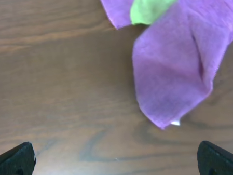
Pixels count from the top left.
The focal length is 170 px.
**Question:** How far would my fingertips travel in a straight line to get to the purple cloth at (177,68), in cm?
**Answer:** About 22.8 centimetres

